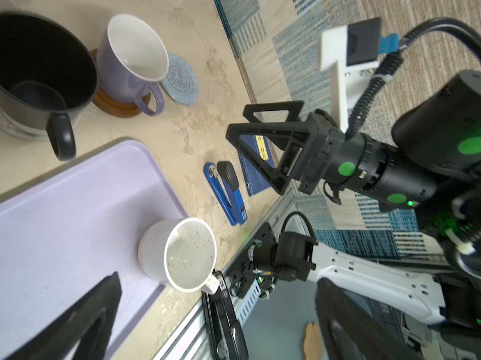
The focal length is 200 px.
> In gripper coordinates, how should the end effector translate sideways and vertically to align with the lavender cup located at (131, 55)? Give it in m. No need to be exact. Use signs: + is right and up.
-0.14, 0.10
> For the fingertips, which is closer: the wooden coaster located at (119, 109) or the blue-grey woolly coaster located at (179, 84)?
wooden coaster
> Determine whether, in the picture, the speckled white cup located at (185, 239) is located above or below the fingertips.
above
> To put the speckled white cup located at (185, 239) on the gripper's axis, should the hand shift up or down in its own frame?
down
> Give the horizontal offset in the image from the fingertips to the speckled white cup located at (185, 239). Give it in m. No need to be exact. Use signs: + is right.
-0.06
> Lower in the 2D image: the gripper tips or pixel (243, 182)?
the gripper tips
